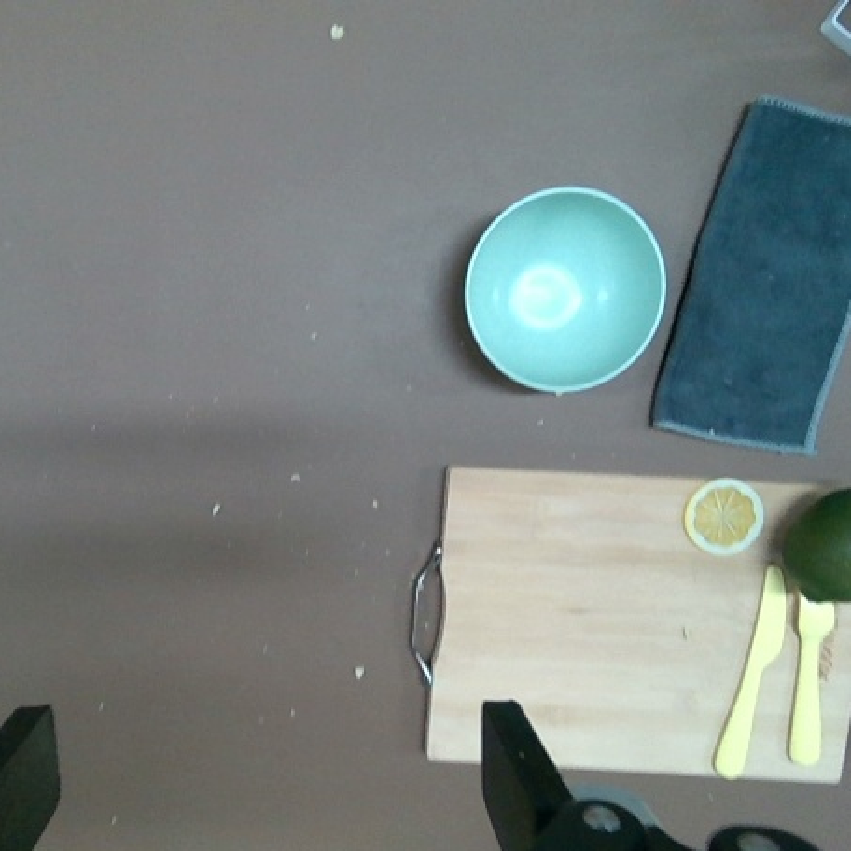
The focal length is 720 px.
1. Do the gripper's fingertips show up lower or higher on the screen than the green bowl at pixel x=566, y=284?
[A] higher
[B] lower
B
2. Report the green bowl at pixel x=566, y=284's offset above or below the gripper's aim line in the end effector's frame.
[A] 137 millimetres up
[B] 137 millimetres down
A
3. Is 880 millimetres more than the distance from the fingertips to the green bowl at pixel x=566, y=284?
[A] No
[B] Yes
B
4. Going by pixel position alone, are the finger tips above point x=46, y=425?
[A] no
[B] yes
A
